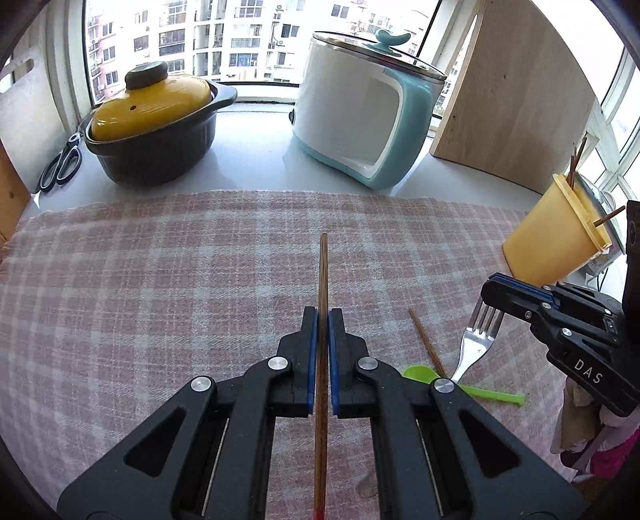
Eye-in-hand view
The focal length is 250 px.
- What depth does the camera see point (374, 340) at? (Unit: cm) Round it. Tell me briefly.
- It's about 18 cm away.
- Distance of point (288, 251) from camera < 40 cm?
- Yes.
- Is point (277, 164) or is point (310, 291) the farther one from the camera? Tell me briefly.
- My answer is point (277, 164).
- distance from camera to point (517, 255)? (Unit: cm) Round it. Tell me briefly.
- About 25 cm from the camera.
